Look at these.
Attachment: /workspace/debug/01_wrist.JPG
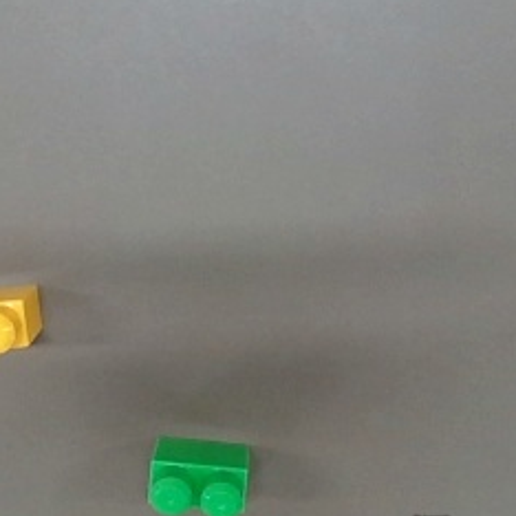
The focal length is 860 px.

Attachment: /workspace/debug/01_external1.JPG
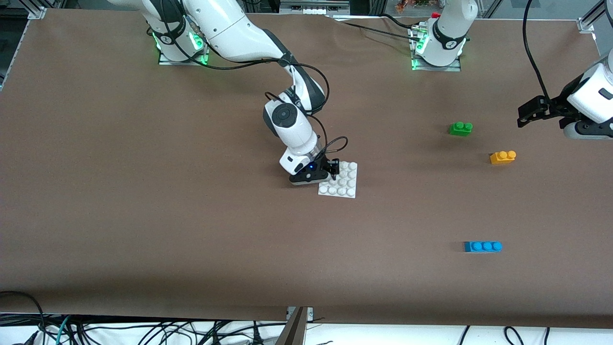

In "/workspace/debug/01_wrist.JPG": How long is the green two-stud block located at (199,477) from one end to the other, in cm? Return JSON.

{"answer_cm": 6.3}

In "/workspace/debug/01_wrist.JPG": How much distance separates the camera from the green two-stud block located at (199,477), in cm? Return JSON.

{"answer_cm": 54.1}

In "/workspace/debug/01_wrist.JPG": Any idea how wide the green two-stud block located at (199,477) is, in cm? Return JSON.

{"answer_cm": 4.5}

